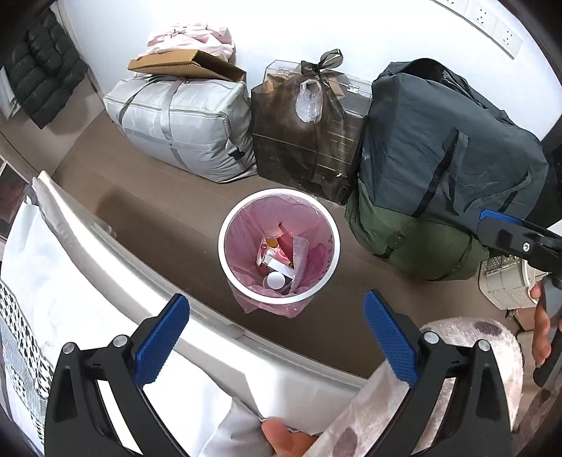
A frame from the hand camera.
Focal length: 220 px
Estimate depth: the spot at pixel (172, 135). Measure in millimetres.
534 mm
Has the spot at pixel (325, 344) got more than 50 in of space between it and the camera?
Nope
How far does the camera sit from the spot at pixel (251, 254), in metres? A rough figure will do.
0.61 m
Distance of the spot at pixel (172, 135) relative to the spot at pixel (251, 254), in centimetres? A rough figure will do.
43 cm
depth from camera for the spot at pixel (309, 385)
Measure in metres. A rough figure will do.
0.20 m
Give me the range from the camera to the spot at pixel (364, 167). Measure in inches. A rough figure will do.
22 in
